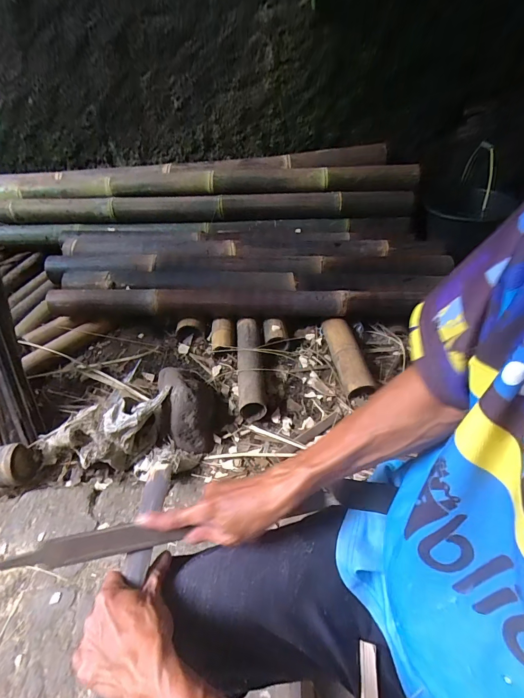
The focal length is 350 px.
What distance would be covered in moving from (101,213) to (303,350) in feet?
2.620

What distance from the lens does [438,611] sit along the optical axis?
26.2cm

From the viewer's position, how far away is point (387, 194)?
1.152 m

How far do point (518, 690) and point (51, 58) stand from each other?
160.8 centimetres

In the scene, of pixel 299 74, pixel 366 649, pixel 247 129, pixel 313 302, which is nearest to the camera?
pixel 366 649

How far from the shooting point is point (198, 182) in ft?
3.731

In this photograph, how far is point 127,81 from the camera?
106.7cm

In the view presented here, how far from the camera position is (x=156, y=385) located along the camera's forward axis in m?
0.849

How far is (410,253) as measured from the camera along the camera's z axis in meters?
1.055

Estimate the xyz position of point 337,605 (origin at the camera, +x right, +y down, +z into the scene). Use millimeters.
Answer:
(75, 258, 347)

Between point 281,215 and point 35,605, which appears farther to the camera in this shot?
point 281,215

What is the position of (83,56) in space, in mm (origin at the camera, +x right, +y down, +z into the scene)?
(-540, -885, 1047)

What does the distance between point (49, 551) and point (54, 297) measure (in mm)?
717

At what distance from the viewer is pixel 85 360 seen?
0.928 m

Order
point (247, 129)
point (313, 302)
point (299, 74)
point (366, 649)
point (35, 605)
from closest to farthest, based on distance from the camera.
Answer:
point (366, 649), point (35, 605), point (313, 302), point (299, 74), point (247, 129)

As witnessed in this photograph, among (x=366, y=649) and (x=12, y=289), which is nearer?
(x=366, y=649)

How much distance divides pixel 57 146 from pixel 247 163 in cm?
69.7

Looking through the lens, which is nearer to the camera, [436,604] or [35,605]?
[436,604]

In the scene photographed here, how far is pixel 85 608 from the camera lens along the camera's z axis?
1.812ft

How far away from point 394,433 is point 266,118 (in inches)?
45.68

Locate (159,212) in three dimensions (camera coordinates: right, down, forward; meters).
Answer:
(-0.335, -0.445, 1.129)

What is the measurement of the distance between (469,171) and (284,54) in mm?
684

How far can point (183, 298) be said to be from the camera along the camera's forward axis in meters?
0.907
